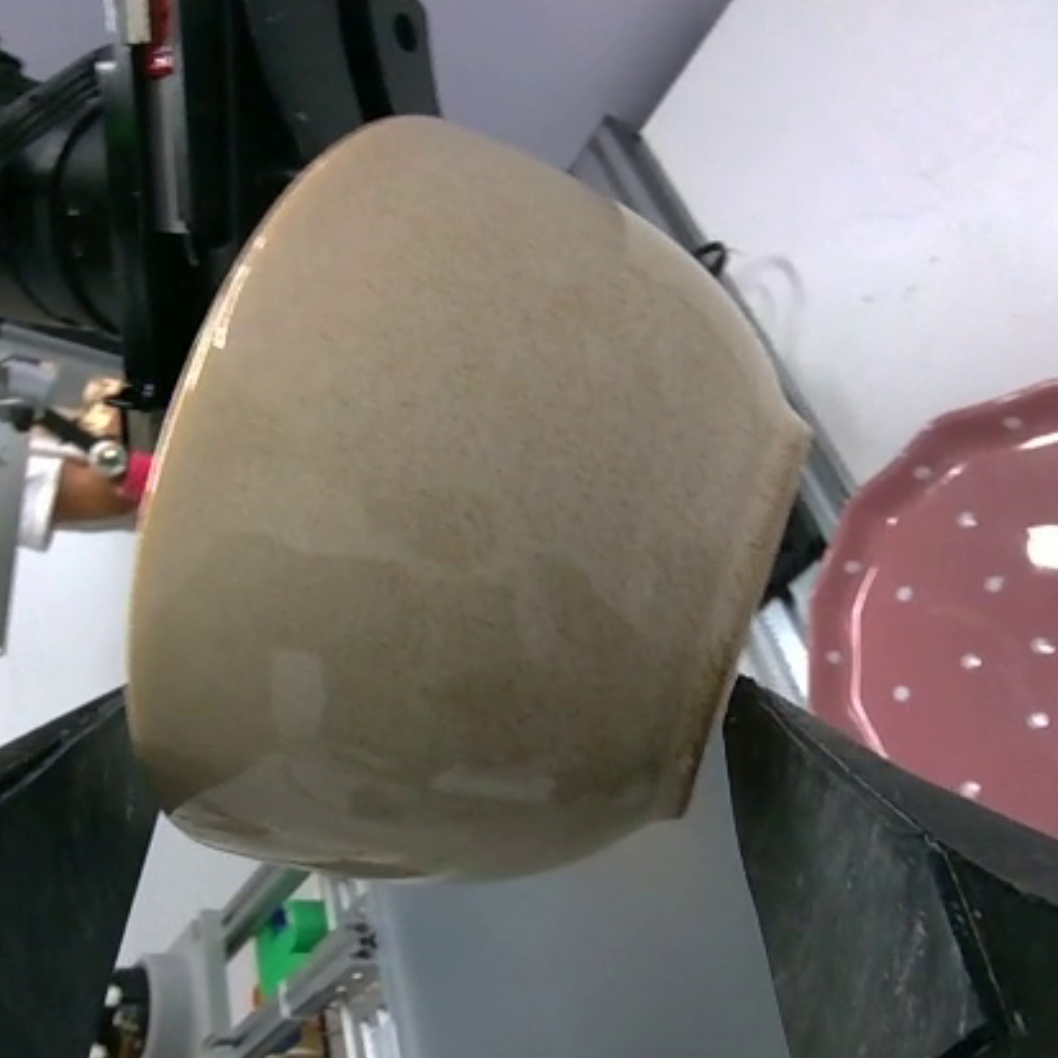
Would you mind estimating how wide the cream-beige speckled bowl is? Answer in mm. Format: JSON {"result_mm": 71}
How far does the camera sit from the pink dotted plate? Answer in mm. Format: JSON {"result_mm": 390}
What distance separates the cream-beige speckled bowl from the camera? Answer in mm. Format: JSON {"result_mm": 111}
